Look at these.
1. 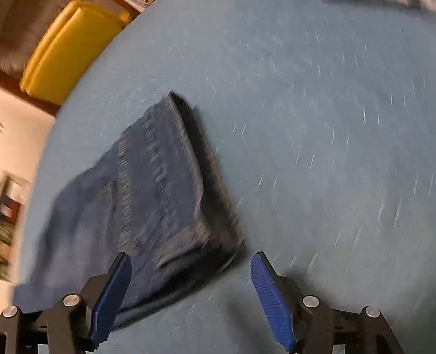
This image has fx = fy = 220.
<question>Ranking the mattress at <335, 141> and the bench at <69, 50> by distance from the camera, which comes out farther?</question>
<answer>bench</answer>
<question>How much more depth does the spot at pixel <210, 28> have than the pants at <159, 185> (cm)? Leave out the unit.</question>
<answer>15</answer>
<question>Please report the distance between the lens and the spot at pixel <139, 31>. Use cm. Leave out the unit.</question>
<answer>77</answer>
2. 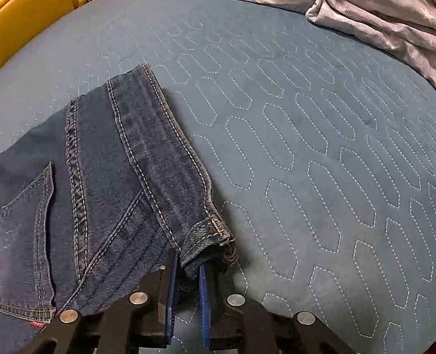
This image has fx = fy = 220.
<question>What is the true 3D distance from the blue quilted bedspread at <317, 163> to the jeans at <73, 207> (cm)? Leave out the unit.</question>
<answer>19</answer>
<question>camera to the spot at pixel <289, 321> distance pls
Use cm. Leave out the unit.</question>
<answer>7</answer>
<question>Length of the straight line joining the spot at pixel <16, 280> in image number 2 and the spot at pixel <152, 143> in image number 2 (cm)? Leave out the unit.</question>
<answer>18</answer>
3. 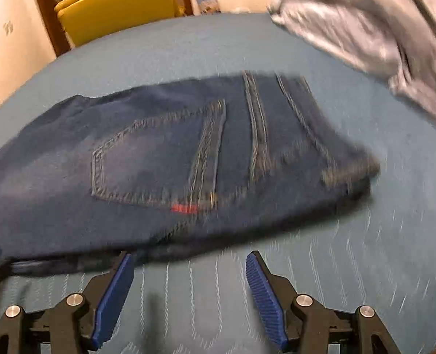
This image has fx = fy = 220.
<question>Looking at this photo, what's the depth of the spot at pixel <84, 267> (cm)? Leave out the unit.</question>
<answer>14</answer>
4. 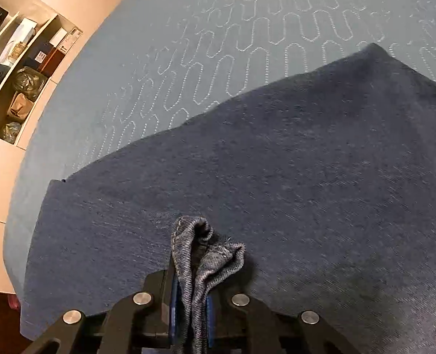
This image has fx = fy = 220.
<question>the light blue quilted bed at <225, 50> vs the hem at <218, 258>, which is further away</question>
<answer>light blue quilted bed</answer>
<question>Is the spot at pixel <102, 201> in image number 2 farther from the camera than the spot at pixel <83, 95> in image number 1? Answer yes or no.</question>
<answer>No</answer>
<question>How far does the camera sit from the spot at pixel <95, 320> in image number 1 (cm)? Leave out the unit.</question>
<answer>6</answer>
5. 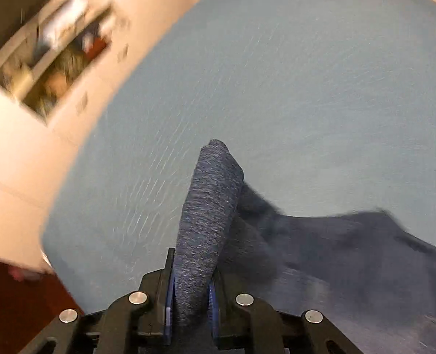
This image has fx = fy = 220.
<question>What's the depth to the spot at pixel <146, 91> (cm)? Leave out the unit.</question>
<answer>64</answer>
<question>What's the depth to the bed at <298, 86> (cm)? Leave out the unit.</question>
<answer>43</answer>
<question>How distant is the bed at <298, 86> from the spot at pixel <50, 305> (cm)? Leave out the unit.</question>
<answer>187</answer>
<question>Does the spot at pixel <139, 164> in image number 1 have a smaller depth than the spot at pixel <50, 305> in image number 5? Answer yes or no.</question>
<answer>Yes</answer>
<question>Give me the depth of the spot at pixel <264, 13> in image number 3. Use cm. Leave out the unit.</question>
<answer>122</answer>
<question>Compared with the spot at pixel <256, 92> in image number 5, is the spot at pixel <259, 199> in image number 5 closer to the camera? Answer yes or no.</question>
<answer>Yes</answer>
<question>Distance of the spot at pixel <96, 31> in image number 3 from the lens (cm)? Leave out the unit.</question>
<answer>123</answer>
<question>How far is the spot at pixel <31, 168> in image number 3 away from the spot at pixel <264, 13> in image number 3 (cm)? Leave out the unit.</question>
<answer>160</answer>
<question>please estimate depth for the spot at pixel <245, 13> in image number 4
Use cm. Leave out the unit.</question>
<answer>25</answer>
